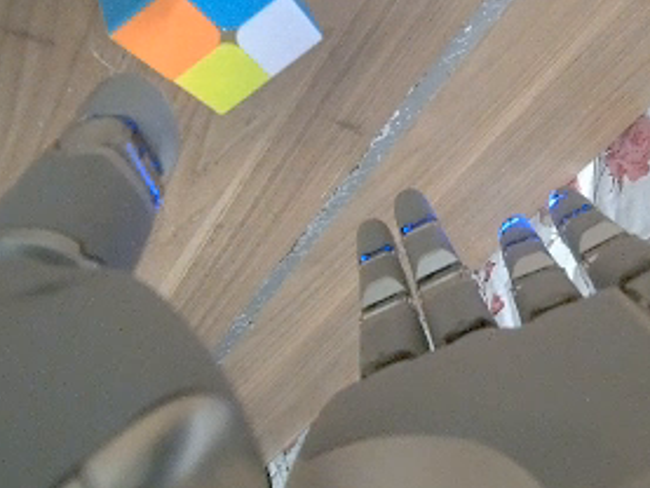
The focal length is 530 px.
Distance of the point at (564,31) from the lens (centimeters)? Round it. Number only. 31
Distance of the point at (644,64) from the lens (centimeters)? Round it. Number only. 37
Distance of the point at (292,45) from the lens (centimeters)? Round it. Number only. 19
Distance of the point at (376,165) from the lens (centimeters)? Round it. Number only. 35
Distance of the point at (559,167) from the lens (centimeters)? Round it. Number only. 45
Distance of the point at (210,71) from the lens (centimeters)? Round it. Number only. 19
